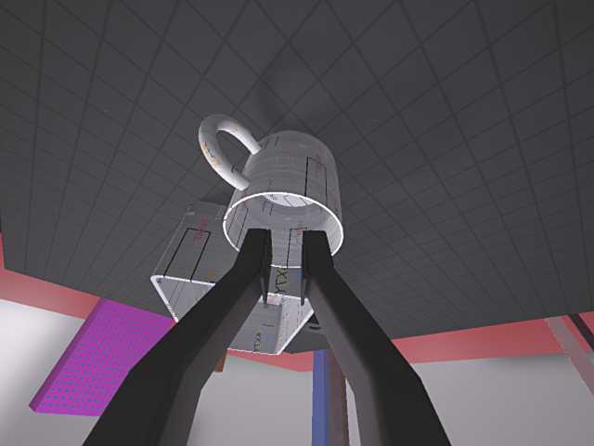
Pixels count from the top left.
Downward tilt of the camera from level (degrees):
41°
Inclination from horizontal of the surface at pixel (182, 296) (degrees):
90°
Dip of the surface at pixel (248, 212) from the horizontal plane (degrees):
89°
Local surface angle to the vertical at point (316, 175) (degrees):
1°
